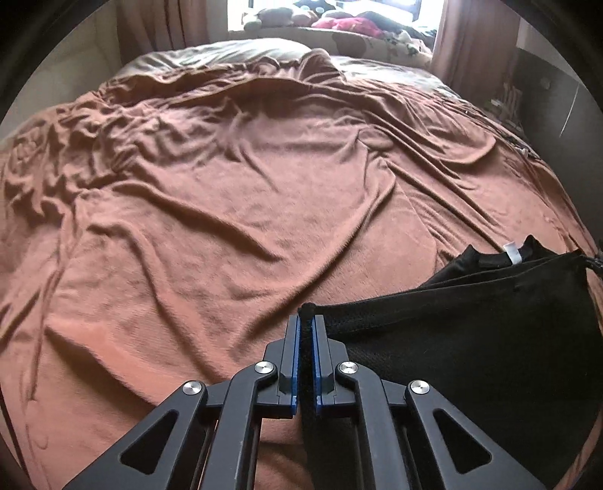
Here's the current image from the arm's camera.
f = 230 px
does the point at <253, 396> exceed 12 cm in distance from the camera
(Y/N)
N
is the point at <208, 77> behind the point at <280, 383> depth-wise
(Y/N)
Y
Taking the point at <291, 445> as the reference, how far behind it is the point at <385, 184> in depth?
14 cm farther.
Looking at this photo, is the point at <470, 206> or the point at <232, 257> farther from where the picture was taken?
The more distant is the point at <470, 206>.
